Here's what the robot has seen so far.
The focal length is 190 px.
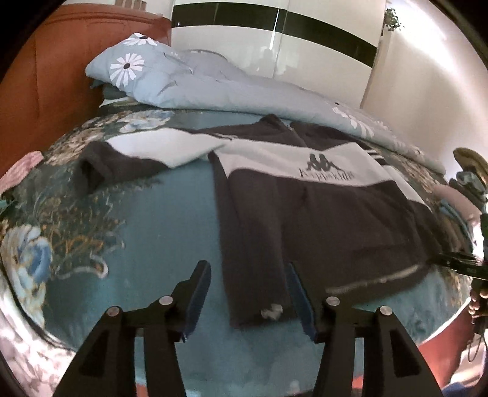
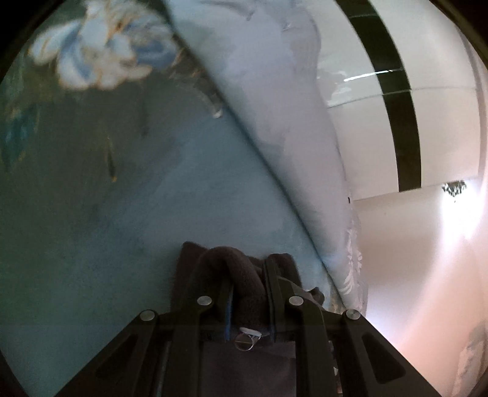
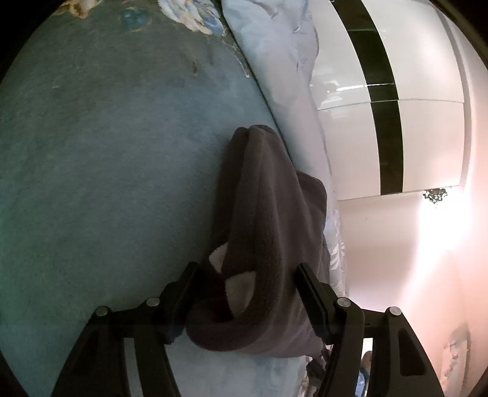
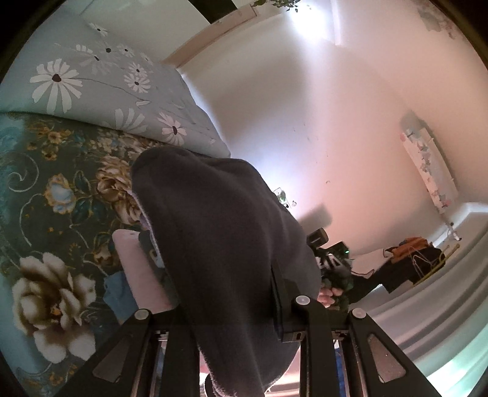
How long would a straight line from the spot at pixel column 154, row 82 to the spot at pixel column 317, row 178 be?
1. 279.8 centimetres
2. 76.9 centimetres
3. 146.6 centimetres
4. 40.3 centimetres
3
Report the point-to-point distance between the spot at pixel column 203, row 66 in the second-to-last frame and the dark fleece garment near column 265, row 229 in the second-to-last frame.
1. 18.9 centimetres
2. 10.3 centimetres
1
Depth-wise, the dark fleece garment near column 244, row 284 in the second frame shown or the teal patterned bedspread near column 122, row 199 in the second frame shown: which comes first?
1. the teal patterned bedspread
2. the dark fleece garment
2
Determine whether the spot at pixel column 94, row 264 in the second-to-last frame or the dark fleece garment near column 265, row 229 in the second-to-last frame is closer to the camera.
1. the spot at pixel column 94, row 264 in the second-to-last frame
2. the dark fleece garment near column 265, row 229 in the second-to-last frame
1
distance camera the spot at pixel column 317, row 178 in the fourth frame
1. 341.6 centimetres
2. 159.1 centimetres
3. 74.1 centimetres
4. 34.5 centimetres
2
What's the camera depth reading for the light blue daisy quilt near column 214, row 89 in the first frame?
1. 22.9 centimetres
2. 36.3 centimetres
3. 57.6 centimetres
3
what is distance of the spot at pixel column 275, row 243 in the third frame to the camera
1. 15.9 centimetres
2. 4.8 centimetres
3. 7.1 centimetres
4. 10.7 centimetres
4
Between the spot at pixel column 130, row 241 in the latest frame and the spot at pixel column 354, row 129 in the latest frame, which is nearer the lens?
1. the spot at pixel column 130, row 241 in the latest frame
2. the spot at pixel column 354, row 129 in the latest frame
1
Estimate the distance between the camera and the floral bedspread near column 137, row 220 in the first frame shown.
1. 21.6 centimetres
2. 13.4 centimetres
1
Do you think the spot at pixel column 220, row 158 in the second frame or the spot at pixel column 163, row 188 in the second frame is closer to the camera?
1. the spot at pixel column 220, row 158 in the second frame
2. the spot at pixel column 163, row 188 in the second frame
2
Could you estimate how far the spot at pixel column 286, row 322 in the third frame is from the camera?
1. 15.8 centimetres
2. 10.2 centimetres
2
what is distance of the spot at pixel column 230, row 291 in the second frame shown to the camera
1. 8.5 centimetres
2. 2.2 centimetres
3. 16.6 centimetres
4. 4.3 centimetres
1
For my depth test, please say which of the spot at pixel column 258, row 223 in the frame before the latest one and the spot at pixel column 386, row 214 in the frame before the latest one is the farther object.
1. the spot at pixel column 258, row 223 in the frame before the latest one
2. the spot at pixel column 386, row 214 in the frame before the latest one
2
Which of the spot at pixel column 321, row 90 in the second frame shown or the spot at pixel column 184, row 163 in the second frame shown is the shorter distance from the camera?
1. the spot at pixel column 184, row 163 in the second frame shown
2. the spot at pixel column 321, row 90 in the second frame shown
1
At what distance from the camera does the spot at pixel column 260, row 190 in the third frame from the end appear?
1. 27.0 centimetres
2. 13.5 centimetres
1
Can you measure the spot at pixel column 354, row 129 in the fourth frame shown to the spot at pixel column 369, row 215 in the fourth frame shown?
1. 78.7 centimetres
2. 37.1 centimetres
1
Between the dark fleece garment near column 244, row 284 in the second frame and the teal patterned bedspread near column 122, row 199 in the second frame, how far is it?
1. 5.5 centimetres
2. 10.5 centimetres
2
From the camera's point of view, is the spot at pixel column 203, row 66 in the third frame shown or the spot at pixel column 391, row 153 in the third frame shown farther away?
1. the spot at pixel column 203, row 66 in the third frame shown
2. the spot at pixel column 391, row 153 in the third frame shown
2
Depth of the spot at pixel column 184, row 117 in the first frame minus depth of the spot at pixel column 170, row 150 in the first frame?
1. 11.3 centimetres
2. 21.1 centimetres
2
